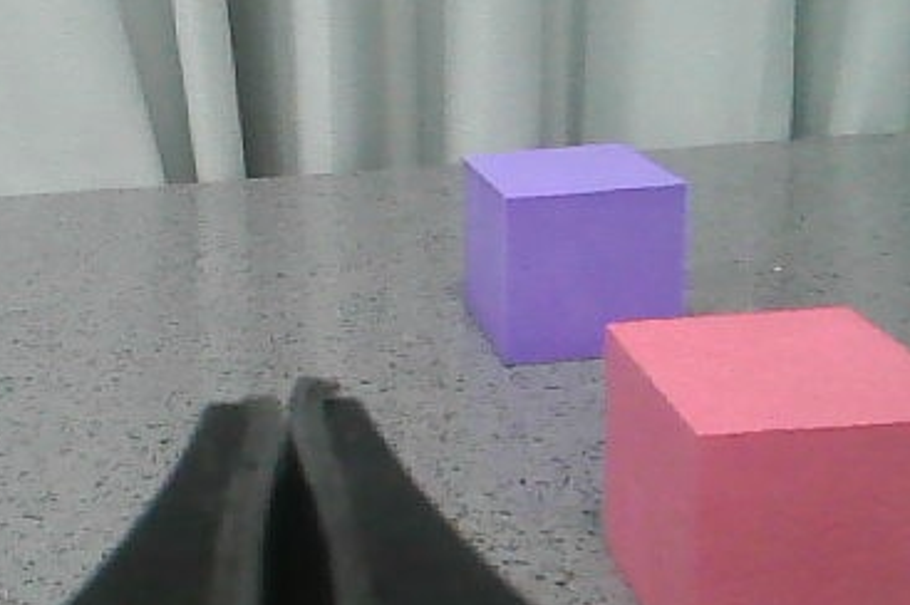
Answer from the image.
With an aperture of 130 mm, is the gripper too narrow for the purple cube at (571, 229)? Reply YES or NO.
NO
To get the pink-red cube at (799, 487) to the purple cube at (571, 229), which way does it have to go in the frame: down or up?
Up
If the robot picked up the pink-red cube at (799, 487) and carried it to the purple cube at (571, 229), would that object end up farther from the camera or closer to it than where it started?
Farther
Which way, right or left, should the pink-red cube at (799, 487) be shifted to be centred horizontally in the image?
Left
